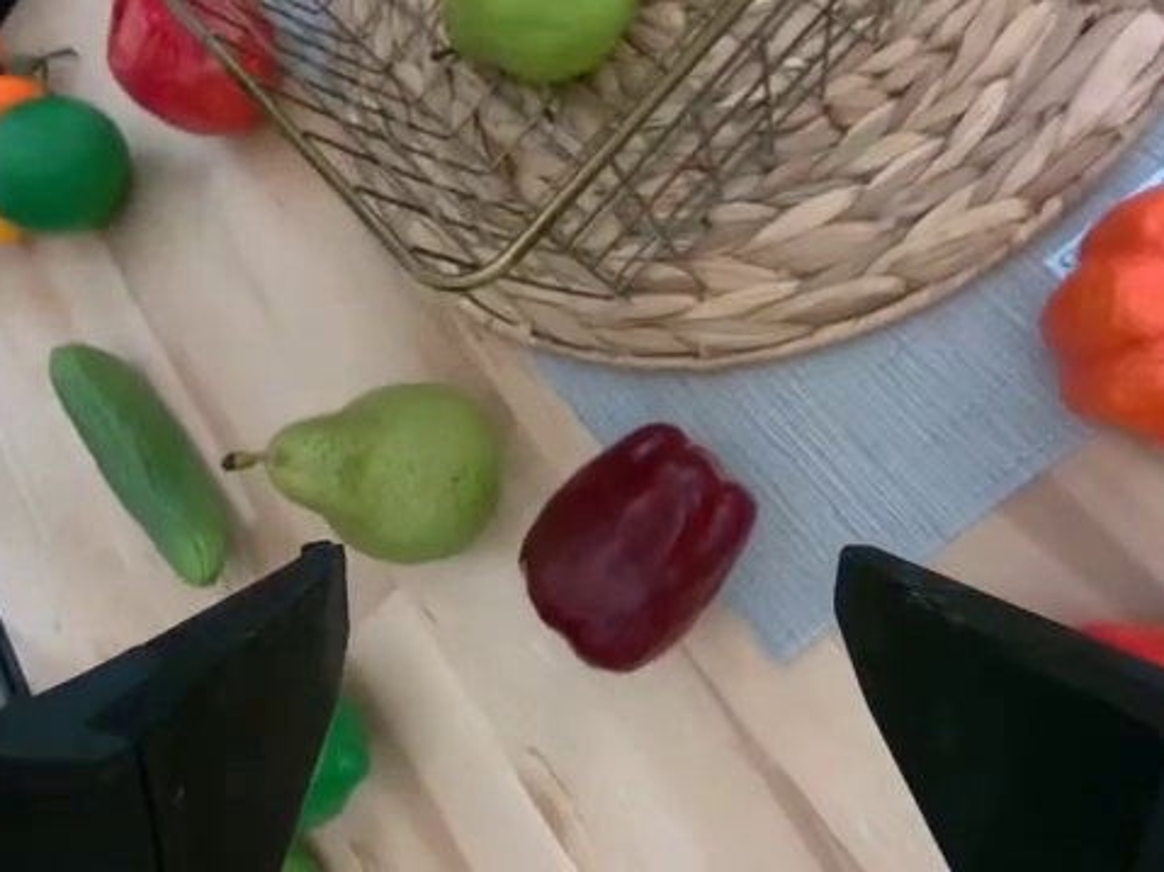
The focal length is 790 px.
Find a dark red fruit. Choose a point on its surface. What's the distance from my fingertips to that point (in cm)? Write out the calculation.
Where the fingertips would meet: pixel (606, 576), depth ≈ 10.9 cm
Dark red fruit: pixel (640, 545), depth ≈ 25.8 cm
Forward = object depth - fingertip depth = 25.8 - 10.9 = 14.9 cm
Right of the fingertips ≈ 2.6 cm
Down from the fingertips ≈ 1.5 cm
Distance = sqrt(forward^2 + right^2 + down^2) = sqrt(14.9^2 + 2.6^2 + 1.5^2) = 15.2 cm
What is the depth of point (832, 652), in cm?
28.6
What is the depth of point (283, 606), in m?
0.083
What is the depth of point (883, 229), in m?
0.280
